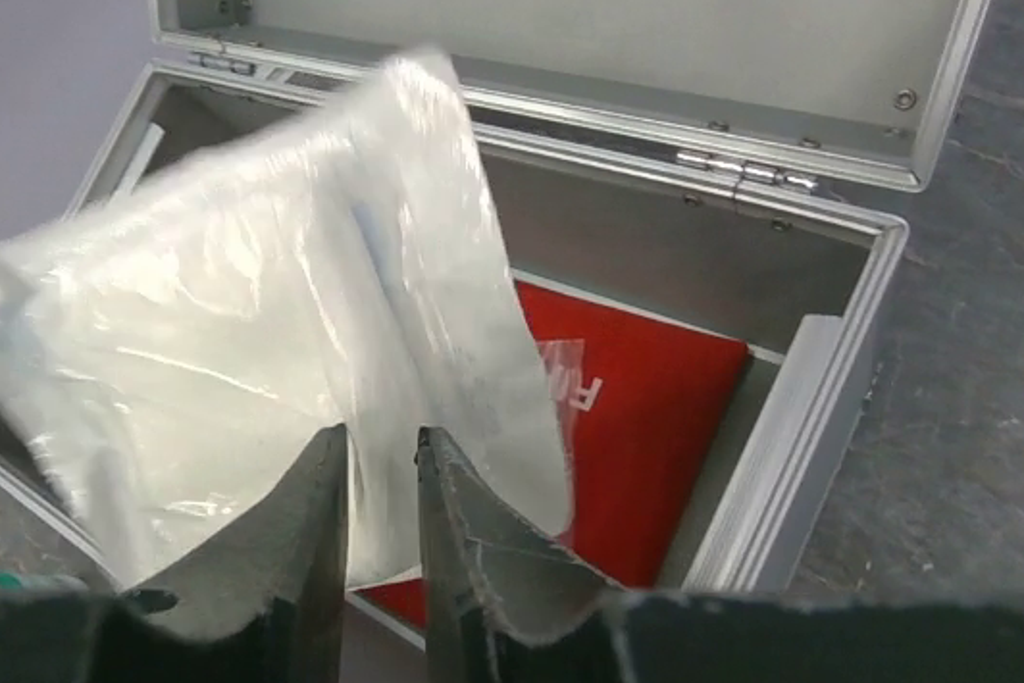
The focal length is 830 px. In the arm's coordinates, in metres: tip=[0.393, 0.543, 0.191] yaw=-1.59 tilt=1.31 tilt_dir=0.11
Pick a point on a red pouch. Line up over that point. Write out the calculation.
Red pouch: pixel (657, 366)
Going straight down, the gripper lands at: (381, 442)
Error right in the image ≈ 0.031 m
Error up in the image ≈ 0.063 m
Image right, in the arm's axes = (cos(yaw), sin(yaw)) = (cos(-1.59), sin(-1.59)) = (-0.019, -1.000)
Image up, in the arm's axes = (-sin(yaw), cos(yaw)) = (1.000, -0.019)
Move = error right * image right + error up * image up = 0.031 * (-0.019, -1.000) + 0.063 * (1.000, -0.019) = (0.062, -0.032) m
Target = tip + move = (0.393, 0.543) + (0.062, -0.032) = (0.455, 0.511) m
Distance to move = sqrt(0.062^2 + (-0.032)^2) = 0.070 m
Lined up to begin with (within 0.02 m)? 0.070 >= 0.02, so no
